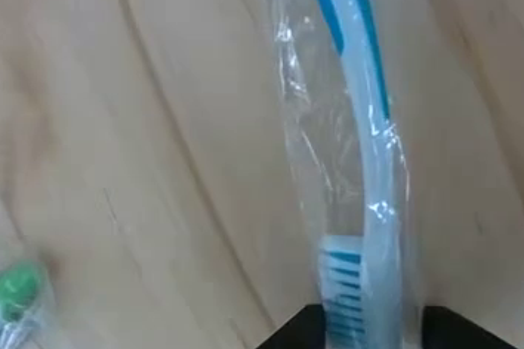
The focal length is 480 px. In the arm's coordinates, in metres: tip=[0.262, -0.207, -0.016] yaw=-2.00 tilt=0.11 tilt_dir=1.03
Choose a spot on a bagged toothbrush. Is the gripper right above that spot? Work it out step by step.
Bagged toothbrush: at (342, 139)
Going straight down, the gripper lands at: (379, 324)
Gap right in the image ≈ -0.008 m
Gap up in the image ≈ 0.041 m
Image right, in the arm's axes = (cos(yaw), sin(yaw)) = (cos(-2.00), sin(-2.00)) = (-0.416, -0.909)
Image up, in the arm's axes = (-sin(yaw), cos(yaw)) = (0.909, -0.416)
Move = gap right * image right + gap up * image up = -0.008 * (-0.416, -0.909) + 0.041 * (0.909, -0.416) = (0.041, -0.010) m
New position = tip + move = (0.262, -0.207) + (0.041, -0.010) = (0.303, -0.217) m
Length of the move = sqrt(0.041^2 + (-0.010)^2) = 0.042 m
Lined up (within 0.02 m)? 0.042 >= 0.02, so no
